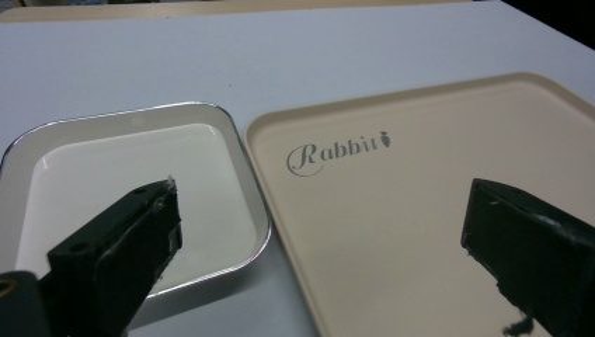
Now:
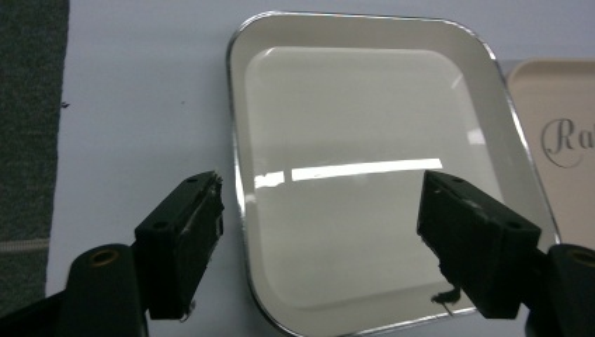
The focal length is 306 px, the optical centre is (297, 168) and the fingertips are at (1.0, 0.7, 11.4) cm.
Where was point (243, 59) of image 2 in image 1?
[29, 160]
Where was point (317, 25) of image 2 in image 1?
[95, 124]
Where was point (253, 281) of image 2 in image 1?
out of view
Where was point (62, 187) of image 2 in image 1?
out of view
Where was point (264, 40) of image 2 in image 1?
[51, 142]
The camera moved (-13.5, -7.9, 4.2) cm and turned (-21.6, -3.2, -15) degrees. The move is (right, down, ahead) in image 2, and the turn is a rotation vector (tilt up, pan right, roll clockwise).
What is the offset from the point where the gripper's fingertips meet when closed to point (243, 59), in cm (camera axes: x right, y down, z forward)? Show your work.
In image 1: (29, 160)
Lens distortion: small
Without the rotation = (29, 160) rotated by (21.6, 3.2, 15) degrees = (53, -34)
Parallax in x = 53 - 243 = -190 px
Pixels from centre = 53 - 297 = -244 px
Depth = (focal length * move right - pixels from centre * move ahead) / parallax = (306 * (-13.5) - (-244) * 4.2) / (-190) = (-4131 - (-1024.8)) / (-190) = -3106.2 / (-190) = 16.3 cm
Right of the camera = (x - centre x) * depth / focal length = (243 - 297) * 16.3 / 306 = -2.9 cm
Down from the camera = (y - centre y) * depth / focal length = (59 - 168) * 16.3 / 306 = -5.8 cm
From the fingertips = (right, down, depth) - fingertips = (-2.9, -5.8, 16.3) - (1.0, 0.7, 11.4) = (-3.9, -6.5, 4.9) cm
Between the fingers? no
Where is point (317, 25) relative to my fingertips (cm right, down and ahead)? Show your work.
In image 1: (95, 124)
Lens distortion: small
Without the rotation = (95, 124) rotated by (21.6, 3.2, 15) degrees = (123, -61)
Parallax in x = 123 - 317 = -194 px
Pixels from centre = 123 - 297 = -174 px
Depth = (focal length * move right - pixels from centre * move ahead) / parallax = (306 * (-13.5) - (-174) * 4.2) / (-194) = (-4131 - (-730.8)) / (-194) = -3400.2 / (-194) = 17.5 cm
Right of the camera = (x - centre x) * depth / focal length = (317 - 297) * 17.5 / 306 = 1.1 cm
Down from the camera = (y - centre y) * depth / focal length = (25 - 168) * 17.5 / 306 = -8.2 cm
From the fingertips = (right, down, depth) - fingertips = (1.1, -8.2, 17.5) - (1.0, 0.7, 11.4) = (0.1, -8.9, 6.1) cm
Between the fingers? no
